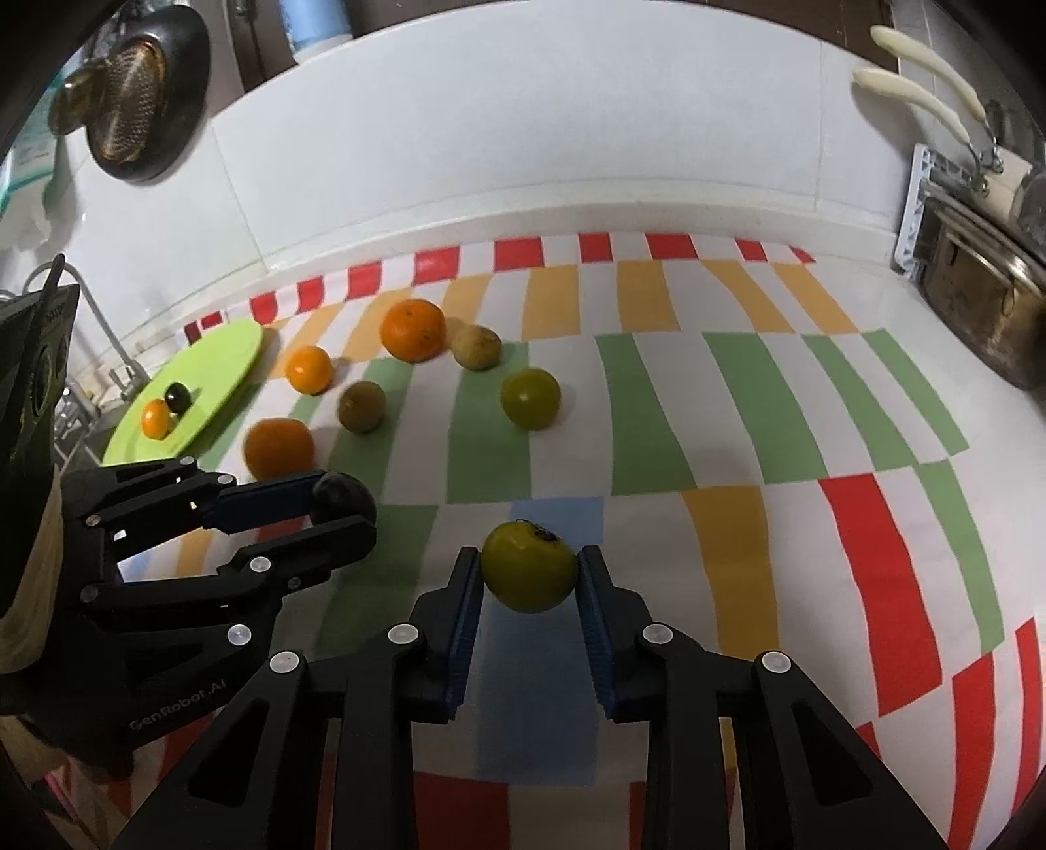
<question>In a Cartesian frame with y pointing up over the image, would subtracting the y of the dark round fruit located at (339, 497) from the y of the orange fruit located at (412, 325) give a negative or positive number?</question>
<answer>Positive</answer>
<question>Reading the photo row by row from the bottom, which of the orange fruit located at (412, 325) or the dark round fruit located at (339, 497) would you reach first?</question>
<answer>The dark round fruit</answer>
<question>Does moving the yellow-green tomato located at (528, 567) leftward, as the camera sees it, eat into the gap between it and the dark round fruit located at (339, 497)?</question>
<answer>Yes</answer>
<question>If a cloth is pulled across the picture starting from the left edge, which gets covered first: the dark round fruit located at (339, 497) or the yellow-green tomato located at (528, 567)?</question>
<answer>The dark round fruit</answer>
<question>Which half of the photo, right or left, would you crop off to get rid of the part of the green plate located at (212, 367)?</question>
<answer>Left</answer>
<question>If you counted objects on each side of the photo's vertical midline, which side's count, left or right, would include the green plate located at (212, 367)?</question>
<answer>Left</answer>
